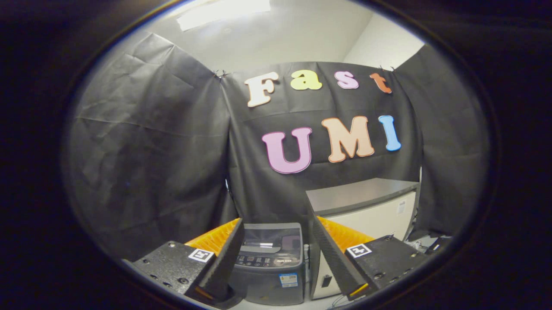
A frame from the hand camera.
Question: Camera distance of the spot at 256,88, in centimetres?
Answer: Relative to the camera, the spot at 256,88 sits at a depth of 81.6 centimetres.

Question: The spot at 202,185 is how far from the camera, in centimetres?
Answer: Relative to the camera, the spot at 202,185 sits at a depth of 59.9 centimetres.

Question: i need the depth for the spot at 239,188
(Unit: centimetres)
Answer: Measured from the camera, the spot at 239,188 is 76.3 centimetres away.

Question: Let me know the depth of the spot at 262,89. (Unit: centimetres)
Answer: The z-distance from the camera to the spot at 262,89 is 81.1 centimetres.

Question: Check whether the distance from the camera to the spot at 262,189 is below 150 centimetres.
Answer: yes

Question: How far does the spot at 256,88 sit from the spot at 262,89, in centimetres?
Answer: Taking depth into account, the spot at 262,89 and the spot at 256,88 are 4.4 centimetres apart.

